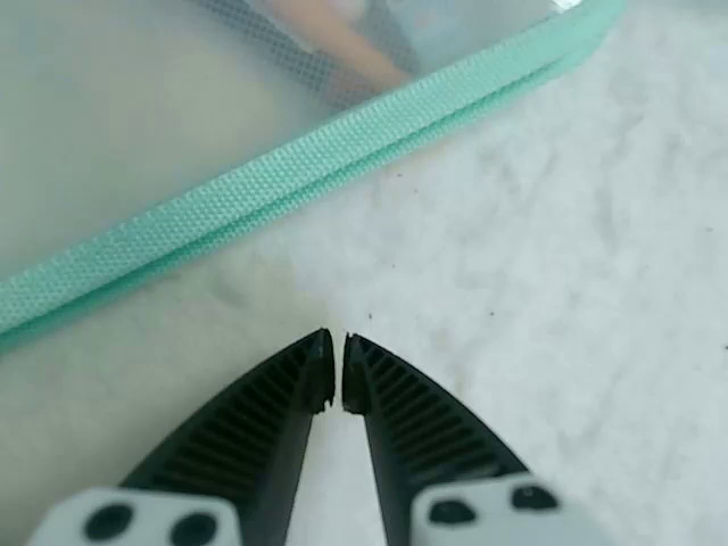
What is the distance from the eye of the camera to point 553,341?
152 mm

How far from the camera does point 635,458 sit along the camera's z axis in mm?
148

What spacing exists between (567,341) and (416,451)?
0.256 ft

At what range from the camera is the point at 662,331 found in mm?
155

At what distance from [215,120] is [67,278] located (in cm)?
5.9

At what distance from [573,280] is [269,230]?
92 millimetres

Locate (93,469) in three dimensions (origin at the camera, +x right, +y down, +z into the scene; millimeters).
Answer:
(-76, 53, 138)

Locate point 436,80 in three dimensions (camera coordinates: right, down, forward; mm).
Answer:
(17, -54, 143)

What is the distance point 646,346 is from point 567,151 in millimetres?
64

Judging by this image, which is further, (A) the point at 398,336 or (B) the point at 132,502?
(A) the point at 398,336

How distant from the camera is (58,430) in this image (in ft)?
0.453

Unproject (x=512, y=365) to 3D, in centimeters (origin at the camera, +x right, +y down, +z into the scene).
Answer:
(4.0, 2.7, 15.0)

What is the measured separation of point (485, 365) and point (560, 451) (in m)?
0.031

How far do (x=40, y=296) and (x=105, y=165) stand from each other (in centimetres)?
4.1

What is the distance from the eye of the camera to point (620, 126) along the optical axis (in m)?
0.163

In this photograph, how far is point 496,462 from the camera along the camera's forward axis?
9.0cm

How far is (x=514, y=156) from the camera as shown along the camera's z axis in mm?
160

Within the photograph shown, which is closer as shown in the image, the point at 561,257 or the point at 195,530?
the point at 195,530

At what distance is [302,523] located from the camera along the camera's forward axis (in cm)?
13.7

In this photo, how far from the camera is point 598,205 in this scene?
159mm

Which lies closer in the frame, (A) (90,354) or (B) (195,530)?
(B) (195,530)
